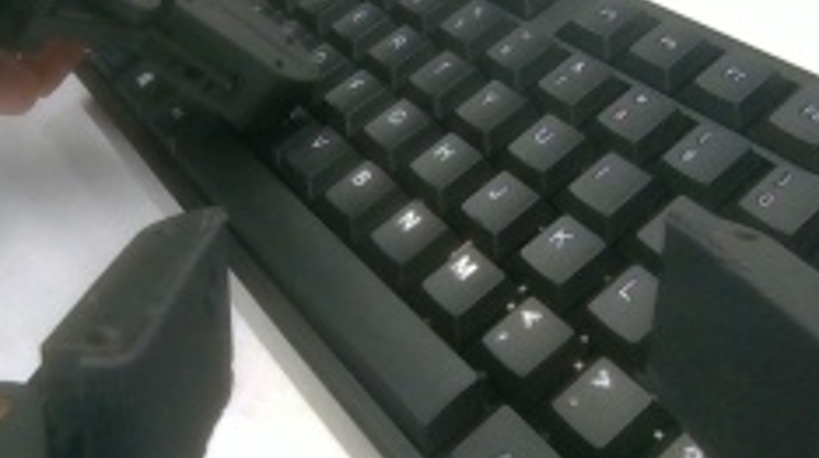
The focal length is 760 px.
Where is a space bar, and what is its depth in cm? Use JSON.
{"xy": [414, 375], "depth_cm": 15.0}
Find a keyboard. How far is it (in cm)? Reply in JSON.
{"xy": [530, 113], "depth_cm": 18.5}
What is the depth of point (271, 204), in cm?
19.0
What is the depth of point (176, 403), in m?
0.076
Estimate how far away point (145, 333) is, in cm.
6.8
